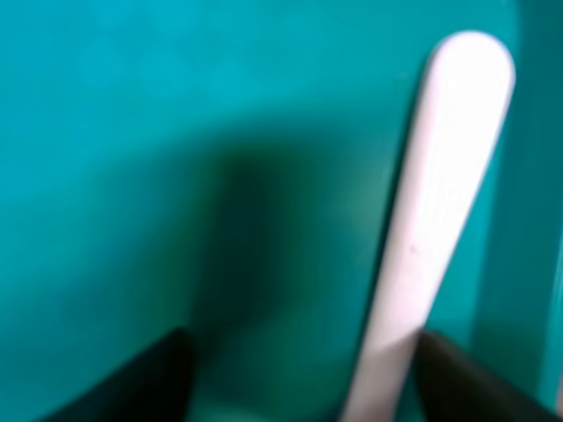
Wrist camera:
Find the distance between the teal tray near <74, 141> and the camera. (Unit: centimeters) 10.8 cm
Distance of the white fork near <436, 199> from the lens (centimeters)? 9.6 cm
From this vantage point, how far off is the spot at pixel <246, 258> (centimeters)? 10.4 cm
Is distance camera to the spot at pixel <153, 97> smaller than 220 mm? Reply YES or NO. YES
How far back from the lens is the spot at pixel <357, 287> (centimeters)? 10.2 cm
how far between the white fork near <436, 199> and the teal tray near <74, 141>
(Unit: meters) 0.099 m
